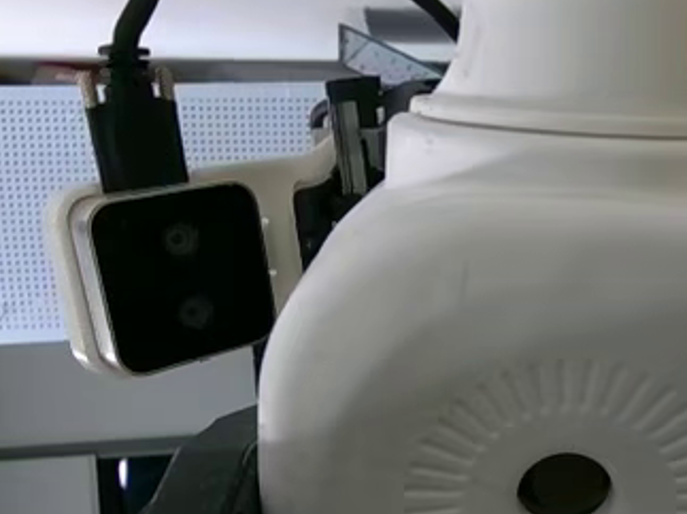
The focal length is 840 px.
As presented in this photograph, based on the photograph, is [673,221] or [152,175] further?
[152,175]

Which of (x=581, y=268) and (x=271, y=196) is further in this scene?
(x=271, y=196)

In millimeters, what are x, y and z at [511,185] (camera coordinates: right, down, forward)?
(15, -6, 72)

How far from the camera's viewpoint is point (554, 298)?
0.219 feet

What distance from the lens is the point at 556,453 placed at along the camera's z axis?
0.234ft

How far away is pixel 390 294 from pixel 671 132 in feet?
0.093

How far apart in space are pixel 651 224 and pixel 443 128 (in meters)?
0.021

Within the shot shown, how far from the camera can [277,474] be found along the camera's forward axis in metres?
0.075

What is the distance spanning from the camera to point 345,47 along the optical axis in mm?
1162

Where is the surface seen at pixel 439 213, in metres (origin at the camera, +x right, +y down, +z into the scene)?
(0.008, -0.003, 0.070)

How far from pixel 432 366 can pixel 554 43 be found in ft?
0.099

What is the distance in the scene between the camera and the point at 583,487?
0.244 ft

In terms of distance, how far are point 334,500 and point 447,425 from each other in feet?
0.040

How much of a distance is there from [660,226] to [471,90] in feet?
0.073

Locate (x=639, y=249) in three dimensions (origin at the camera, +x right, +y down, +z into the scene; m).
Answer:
(0.024, -0.001, 0.065)

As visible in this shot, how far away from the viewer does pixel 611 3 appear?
7.0cm

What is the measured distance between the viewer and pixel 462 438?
71mm

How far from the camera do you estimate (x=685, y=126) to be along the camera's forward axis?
0.070 meters

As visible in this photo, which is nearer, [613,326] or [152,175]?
[613,326]

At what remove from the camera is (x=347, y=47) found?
115.2cm

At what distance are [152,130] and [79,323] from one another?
49 mm
